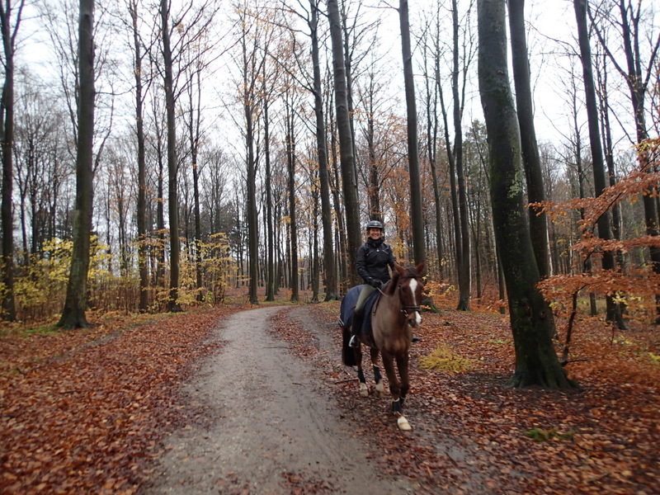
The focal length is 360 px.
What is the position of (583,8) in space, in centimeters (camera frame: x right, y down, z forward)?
(823, -775, 1180)

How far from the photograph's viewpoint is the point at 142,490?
3568 mm

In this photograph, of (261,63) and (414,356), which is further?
(261,63)

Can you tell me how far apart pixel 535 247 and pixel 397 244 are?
1706cm

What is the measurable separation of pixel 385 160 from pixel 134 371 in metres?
20.6

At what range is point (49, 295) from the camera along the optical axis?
15930mm

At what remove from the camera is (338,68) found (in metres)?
13.3

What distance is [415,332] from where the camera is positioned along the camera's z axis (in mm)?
11484

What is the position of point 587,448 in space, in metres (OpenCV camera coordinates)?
(2.82, 2.20, 3.98)

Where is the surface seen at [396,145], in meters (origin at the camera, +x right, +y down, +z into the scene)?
(4.65, -7.13, 25.44)

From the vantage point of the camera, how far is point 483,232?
39000 mm

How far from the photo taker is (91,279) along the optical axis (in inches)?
695

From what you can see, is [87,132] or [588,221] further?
[87,132]

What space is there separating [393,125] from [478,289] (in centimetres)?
1373

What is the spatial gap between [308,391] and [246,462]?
8.06 feet

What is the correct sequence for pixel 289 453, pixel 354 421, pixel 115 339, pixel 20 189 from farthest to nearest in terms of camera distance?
pixel 20 189 → pixel 115 339 → pixel 354 421 → pixel 289 453

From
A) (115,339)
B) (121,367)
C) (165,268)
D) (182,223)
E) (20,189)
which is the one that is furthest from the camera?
(182,223)

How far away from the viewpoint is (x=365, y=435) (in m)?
4.75

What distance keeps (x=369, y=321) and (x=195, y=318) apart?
40.3 ft

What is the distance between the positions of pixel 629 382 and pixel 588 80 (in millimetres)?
10985

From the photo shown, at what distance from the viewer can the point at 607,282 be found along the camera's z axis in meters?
5.47

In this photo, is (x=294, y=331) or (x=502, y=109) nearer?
(x=502, y=109)

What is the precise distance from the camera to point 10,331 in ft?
39.0
